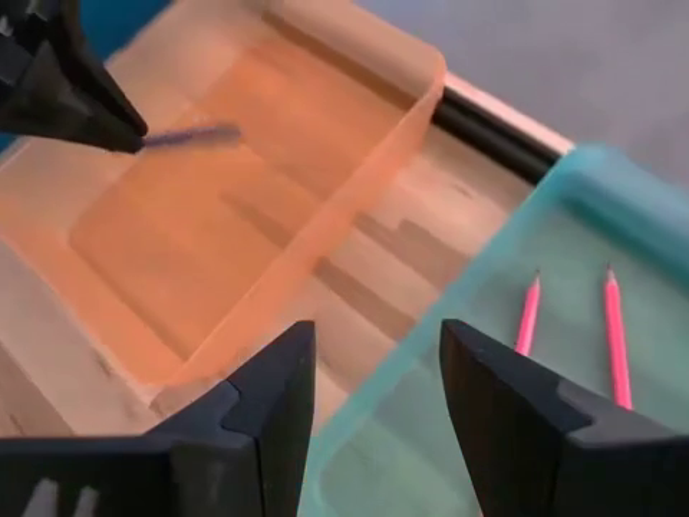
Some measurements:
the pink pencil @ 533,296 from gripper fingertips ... 213 mm
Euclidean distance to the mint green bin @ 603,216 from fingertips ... 243 mm
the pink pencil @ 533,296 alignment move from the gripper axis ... right: 110 mm; down: 69 mm
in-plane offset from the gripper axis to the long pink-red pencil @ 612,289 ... right: 157 mm; down: 62 mm
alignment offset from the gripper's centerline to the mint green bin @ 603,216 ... right: 154 mm; down: 22 mm
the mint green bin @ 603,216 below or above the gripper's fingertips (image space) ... above
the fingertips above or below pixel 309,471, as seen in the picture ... above
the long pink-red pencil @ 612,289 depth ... 286 mm
